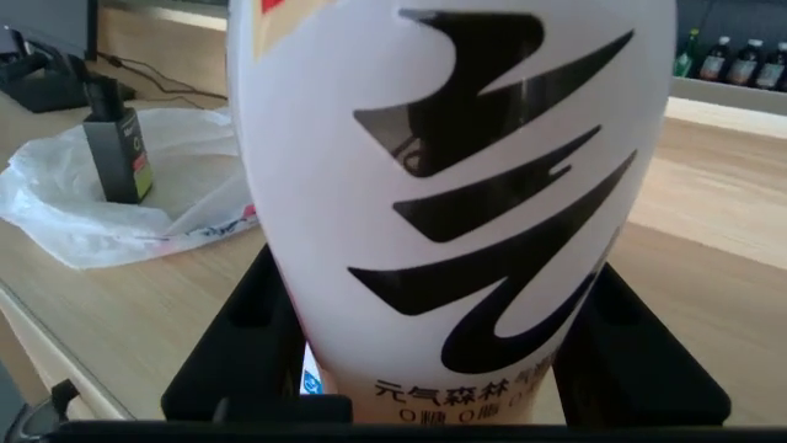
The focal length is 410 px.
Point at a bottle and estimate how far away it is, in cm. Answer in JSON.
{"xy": [455, 209], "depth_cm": 5.7}
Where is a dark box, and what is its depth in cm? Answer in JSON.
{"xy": [117, 154], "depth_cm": 43.5}
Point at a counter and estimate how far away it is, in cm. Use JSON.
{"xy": [713, 247], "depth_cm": 48.0}
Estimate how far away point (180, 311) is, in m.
0.33
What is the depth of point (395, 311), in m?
0.07
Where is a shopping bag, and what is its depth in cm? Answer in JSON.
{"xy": [73, 217], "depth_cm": 35.3}
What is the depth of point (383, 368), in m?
0.07
